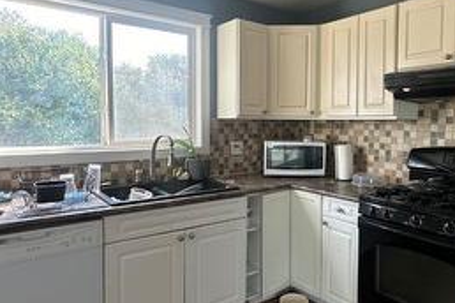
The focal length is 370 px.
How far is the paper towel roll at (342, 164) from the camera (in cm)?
291.6
